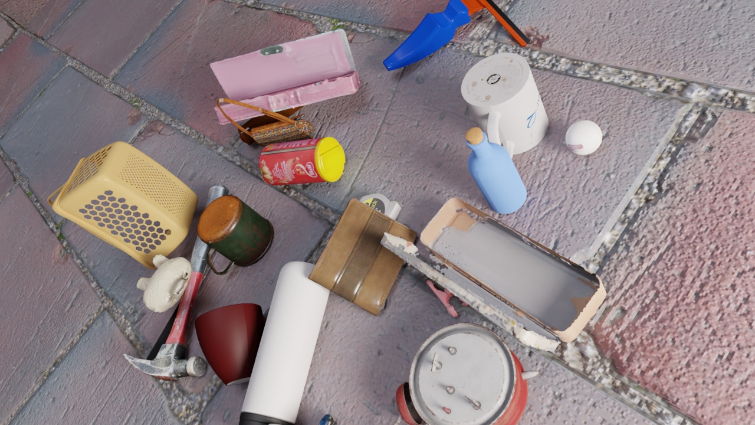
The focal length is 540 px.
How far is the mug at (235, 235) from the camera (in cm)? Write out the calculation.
Endpoints: (205, 208), (266, 253)
Actual span ≈ 11.3 cm
Apparent span = √((266 - 205)² + (253 - 208)²) = 76 px
Depth = focal length · actual span / apparent span = 540 · 11.3 / 76 = 80.3 cm
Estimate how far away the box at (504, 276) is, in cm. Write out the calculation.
Endpoints: (426, 225), (593, 316)
Actual span ≈ 20.4 cm
Apparent span = √((593 - 426)² + (316 - 225)²) = 190 px
Depth = focal length · actual span / apparent span = 540 · 20.4 / 190 = 58.0 cm
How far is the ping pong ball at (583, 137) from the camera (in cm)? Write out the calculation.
Endpoints: (565, 137), (602, 137)
Actual span ≈ 4.4 cm
Apparent span = 602 - 565 = 37 px
Depth = focal length · actual span / apparent span = 540 · 4.4 / 37 = 64.2 cm
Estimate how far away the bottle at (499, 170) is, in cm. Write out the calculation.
Endpoints: (472, 127), (515, 211)
Actual span ≈ 10.7 cm
Apparent span = √((515 - 472)² + (211 - 127)²) = 94 px
Depth = focal length · actual span / apparent span = 540 · 10.7 / 94 = 61.5 cm
